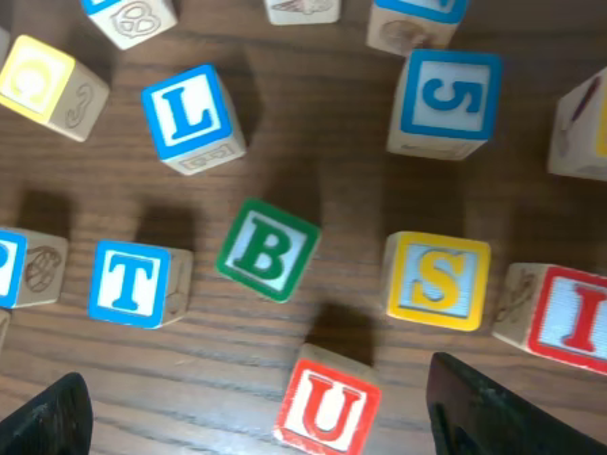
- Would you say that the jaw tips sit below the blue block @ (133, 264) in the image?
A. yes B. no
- A.
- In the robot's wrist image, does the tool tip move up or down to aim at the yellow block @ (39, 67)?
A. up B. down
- A.
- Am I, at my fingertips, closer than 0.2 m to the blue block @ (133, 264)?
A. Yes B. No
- A.
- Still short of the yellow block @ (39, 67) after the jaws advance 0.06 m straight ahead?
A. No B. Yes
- B.
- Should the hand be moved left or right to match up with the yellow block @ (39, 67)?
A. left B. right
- A.
